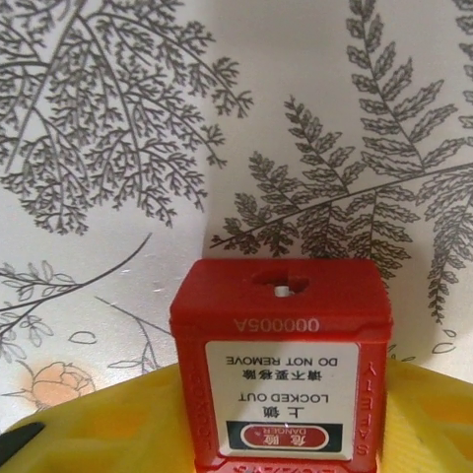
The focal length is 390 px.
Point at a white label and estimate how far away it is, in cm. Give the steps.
Position in the image: (282, 390)
Edges: (213, 399), (355, 401)
Size in the image = √((355 - 213)² + (401 - 399)²) = 142 px
Actual size ≈ 2.6 cm
Depth = focal length · actual size / size in the image = 390 · 2.6 / 142 = 7.1 cm
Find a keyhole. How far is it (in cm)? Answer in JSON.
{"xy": [282, 284], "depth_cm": 7.6}
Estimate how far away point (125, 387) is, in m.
0.077
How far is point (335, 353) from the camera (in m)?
0.066
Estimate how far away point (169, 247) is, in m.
0.083
